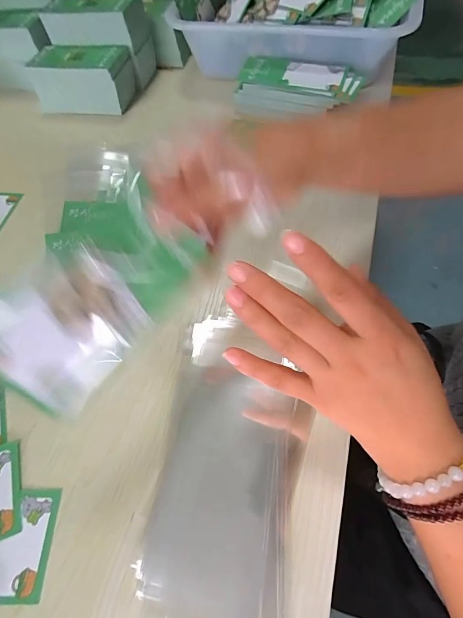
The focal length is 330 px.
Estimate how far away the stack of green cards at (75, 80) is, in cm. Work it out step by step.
Endpoints: (29, 80), (136, 81)
True size ≈ 15.6 cm
Size in the image = √((136 − 29)² + (81 − 80)²) = 107 px
Depth = focal length × true size / size in the image = 330 × 15.6 / 107 = 48.1 cm
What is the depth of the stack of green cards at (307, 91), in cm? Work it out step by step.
Endpoints: (237, 81), (358, 94)
True size ≈ 16.3 cm
Size in the image = √((358 − 237)² + (94 − 81)²) = 122 px
Depth = focal length × true size / size in the image = 330 × 16.3 / 122 = 44.1 cm
